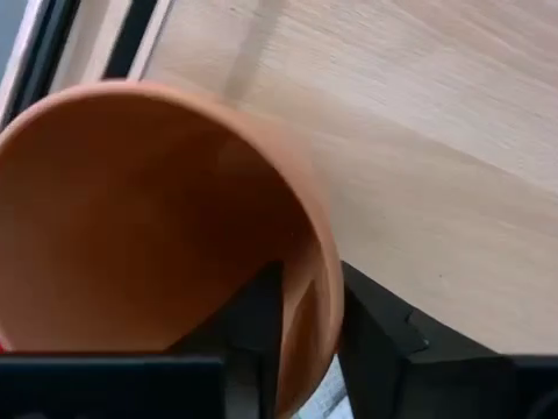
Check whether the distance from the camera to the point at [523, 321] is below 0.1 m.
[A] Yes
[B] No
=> B
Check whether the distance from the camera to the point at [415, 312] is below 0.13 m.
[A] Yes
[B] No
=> A
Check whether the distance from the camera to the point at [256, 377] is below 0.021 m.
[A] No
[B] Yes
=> A
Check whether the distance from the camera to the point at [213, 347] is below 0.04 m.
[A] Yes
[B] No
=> B
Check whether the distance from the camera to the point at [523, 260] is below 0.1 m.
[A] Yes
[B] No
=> B
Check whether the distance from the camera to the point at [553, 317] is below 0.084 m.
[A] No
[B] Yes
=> A
